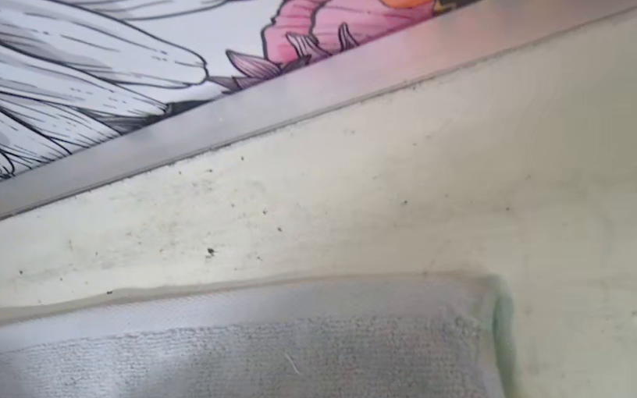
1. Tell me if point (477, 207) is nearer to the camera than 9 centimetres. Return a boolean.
False
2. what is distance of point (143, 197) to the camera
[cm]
24.9 centimetres.
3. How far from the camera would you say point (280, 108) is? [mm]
235 millimetres.
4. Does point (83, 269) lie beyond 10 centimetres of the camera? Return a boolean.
True
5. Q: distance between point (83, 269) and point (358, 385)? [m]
0.159 metres.
